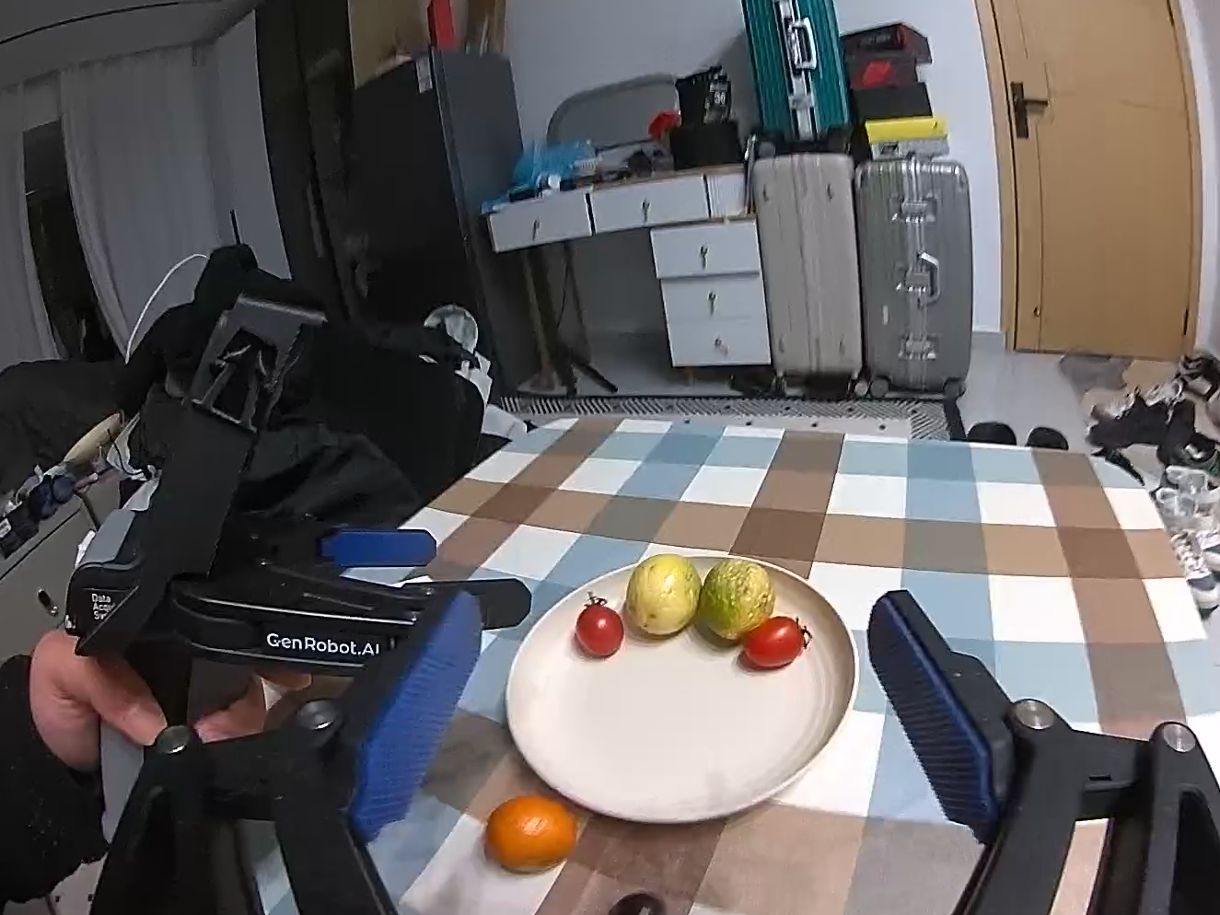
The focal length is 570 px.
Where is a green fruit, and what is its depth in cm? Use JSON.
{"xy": [737, 599], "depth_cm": 31.8}
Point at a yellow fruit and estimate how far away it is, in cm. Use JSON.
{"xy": [663, 595], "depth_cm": 33.1}
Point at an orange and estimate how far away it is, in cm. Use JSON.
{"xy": [530, 831], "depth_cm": 20.1}
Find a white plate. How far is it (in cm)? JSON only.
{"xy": [648, 754], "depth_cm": 27.2}
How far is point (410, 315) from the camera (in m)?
2.181
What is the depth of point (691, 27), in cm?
173.2
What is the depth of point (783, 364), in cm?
180.5
